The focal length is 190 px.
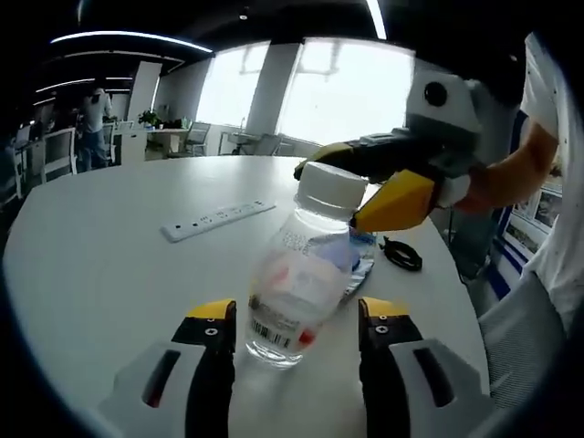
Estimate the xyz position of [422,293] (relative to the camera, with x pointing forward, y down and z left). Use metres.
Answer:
(0.296, 0.150, -0.245)

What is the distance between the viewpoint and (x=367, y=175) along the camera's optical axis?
5.90 inches

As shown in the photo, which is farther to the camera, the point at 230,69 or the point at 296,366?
the point at 230,69

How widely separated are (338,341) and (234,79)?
13.731 feet

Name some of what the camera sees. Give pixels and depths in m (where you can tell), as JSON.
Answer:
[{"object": "large round white table", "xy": [99, 265]}, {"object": "crumpled blue-and-silver wrapper", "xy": [362, 260], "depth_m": 0.347}, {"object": "long white power strip", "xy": [218, 219], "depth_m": 0.365}, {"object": "white cap", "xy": [332, 188], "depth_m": 0.081}]

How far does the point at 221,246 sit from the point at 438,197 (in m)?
0.294

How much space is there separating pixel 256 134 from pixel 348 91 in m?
1.614

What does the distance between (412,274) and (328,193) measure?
386 mm

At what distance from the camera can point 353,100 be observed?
2169mm

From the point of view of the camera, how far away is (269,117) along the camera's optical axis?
2759mm

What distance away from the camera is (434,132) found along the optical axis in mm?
124

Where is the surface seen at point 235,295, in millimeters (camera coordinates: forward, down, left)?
(214, 96, 76)

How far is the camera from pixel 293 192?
665 mm

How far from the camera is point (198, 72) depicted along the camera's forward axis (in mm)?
3275

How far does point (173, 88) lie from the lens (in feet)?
12.343

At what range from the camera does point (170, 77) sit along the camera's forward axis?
3.763 meters

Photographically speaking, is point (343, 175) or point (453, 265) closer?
point (343, 175)

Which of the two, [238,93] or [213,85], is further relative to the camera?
[213,85]
